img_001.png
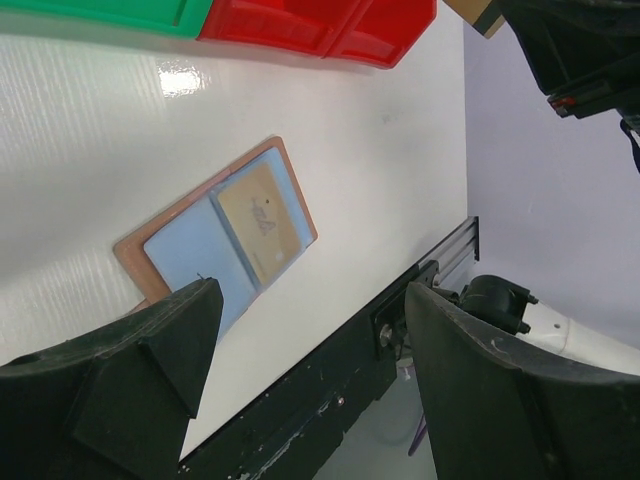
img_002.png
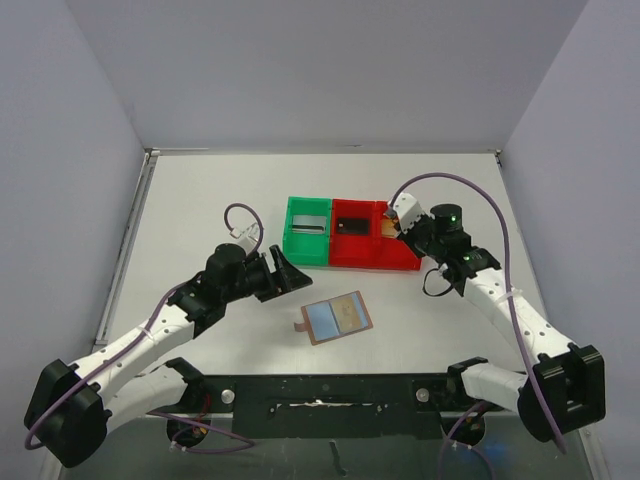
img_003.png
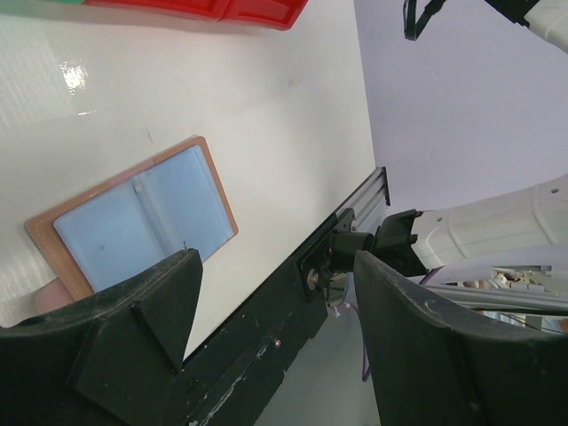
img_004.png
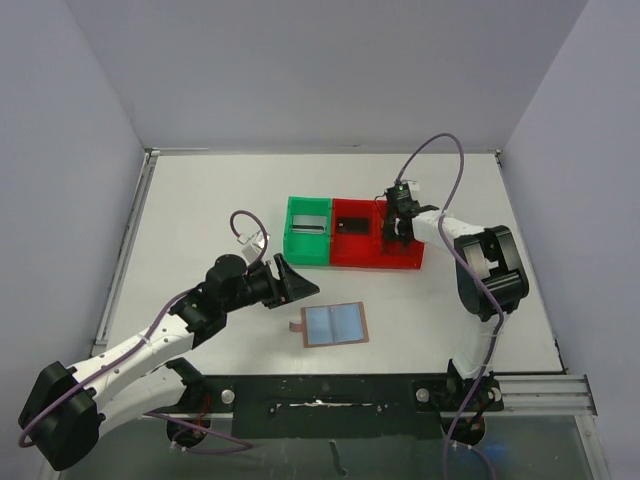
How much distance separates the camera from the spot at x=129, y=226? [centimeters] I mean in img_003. It's roughly 25 centimeters from the lens.
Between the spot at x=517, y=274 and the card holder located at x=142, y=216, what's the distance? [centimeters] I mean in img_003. I get 84 centimeters.
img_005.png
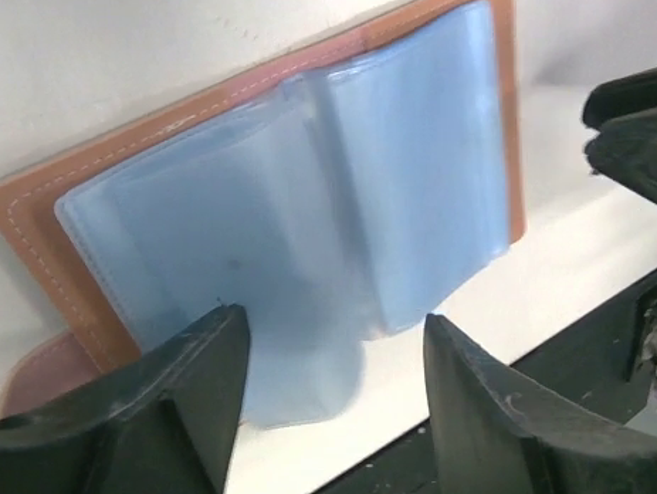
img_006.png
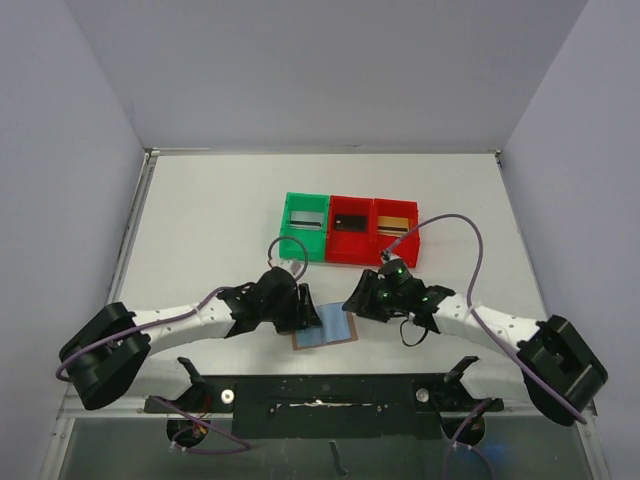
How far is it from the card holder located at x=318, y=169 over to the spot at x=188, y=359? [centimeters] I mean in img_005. I get 7 centimeters.
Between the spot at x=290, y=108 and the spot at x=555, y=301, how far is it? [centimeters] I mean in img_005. Close to 19 centimeters.
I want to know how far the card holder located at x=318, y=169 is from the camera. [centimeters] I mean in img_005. Somewhere near 16 centimeters.
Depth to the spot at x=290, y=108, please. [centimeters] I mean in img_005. Looks like 15 centimeters.
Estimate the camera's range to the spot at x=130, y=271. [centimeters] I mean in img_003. The spot at x=130, y=271 sits about 26 centimeters away.
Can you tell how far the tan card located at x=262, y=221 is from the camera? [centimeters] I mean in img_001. Around 32 centimeters.
